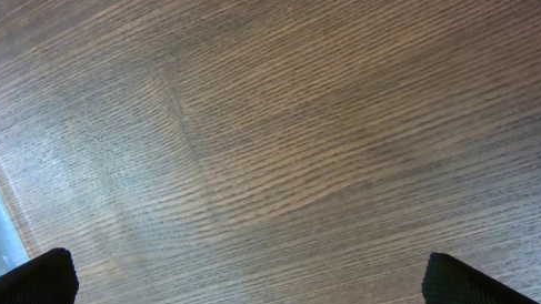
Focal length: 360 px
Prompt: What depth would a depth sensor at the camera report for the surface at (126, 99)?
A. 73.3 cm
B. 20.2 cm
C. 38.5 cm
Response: B

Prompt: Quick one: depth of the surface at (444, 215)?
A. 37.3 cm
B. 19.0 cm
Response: B

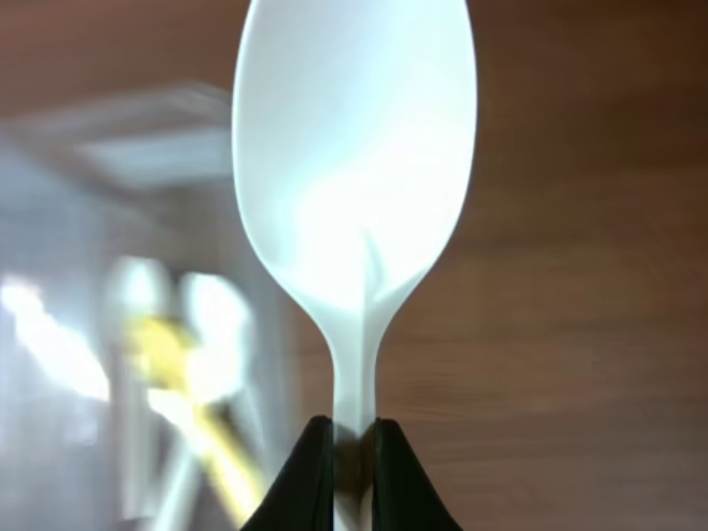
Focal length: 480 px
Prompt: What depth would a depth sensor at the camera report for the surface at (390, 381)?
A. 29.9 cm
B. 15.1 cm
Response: A

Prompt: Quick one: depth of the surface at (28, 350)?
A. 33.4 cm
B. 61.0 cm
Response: A

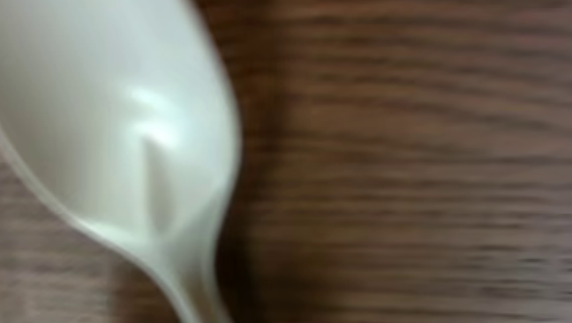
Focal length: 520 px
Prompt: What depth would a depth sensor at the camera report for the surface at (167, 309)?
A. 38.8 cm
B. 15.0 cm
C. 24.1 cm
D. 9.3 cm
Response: D

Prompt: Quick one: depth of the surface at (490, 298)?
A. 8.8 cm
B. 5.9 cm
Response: A

